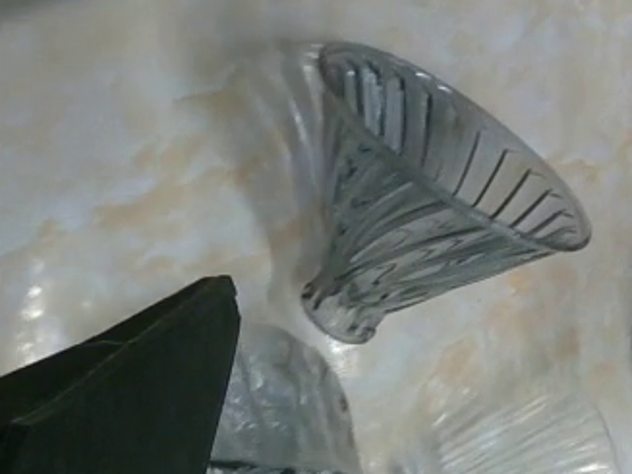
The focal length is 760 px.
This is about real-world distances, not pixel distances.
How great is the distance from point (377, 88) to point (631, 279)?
0.584 feet

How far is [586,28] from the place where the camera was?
321mm

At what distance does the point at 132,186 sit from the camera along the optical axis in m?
0.267

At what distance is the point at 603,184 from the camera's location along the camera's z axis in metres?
0.344

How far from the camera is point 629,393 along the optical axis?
1.249ft

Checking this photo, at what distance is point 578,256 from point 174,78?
201 millimetres

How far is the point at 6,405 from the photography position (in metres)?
0.094

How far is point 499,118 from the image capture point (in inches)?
12.41

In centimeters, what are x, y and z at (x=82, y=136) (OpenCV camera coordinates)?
(-7.4, -3.3, 25.8)

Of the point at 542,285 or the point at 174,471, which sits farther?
the point at 542,285

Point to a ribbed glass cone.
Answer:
(416, 196)

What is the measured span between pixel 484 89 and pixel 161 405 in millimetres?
228

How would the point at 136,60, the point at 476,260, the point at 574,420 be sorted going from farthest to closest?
the point at 574,420 → the point at 136,60 → the point at 476,260

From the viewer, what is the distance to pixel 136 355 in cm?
11.1

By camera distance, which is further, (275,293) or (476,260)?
(275,293)

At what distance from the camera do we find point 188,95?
0.267 meters

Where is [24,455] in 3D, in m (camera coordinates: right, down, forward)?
(-0.030, 0.023, 0.085)

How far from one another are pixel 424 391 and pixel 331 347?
51mm
